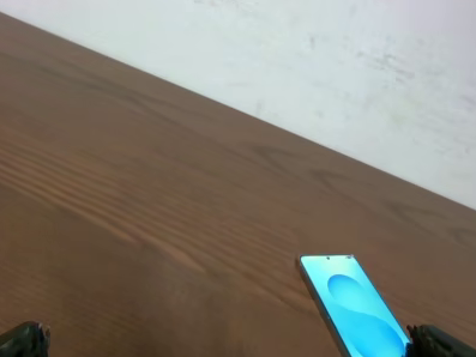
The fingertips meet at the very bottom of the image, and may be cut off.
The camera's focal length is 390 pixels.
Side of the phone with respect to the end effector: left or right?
Right for the phone.
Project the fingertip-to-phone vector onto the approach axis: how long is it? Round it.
17 cm.
